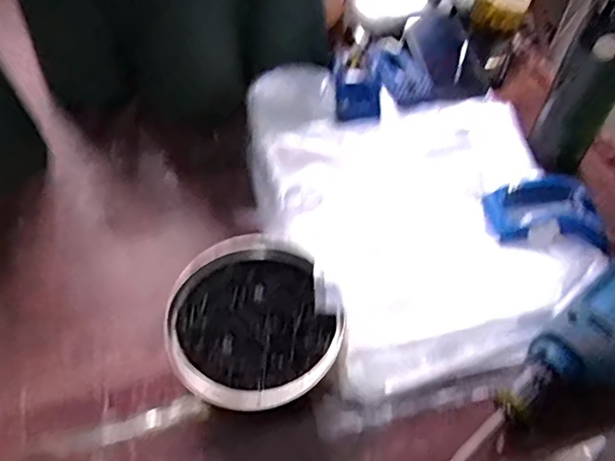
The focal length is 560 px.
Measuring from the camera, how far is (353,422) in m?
0.484

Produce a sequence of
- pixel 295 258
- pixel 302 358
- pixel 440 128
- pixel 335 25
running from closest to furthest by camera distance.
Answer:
1. pixel 302 358
2. pixel 295 258
3. pixel 440 128
4. pixel 335 25

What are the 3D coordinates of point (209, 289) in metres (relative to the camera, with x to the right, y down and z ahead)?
(-0.088, 0.053, 0.507)

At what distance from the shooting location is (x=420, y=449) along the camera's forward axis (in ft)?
1.560

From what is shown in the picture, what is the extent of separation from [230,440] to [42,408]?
6.53 inches

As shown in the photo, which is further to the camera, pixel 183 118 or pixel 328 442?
pixel 183 118

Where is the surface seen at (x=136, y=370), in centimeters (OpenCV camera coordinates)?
(-15.4, 12.7, 51.4)

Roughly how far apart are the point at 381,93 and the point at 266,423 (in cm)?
43.7

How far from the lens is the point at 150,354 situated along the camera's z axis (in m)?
0.522

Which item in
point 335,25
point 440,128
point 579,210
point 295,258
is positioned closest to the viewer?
point 295,258

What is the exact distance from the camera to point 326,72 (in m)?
0.737

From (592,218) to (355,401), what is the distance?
32.0 centimetres

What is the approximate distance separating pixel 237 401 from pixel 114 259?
222mm

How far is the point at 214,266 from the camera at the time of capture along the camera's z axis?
51.9 centimetres

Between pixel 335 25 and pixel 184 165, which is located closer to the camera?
pixel 184 165

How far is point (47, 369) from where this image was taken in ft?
1.696

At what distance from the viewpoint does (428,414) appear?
495 mm

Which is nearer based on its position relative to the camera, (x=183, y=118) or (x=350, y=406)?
(x=350, y=406)

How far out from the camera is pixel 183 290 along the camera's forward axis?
505 millimetres

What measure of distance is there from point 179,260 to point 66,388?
15.5 cm

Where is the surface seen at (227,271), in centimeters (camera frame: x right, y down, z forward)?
(-7.3, 3.8, 51.9)

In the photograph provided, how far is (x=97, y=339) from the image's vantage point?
53.4 cm

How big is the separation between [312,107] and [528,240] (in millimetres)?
308
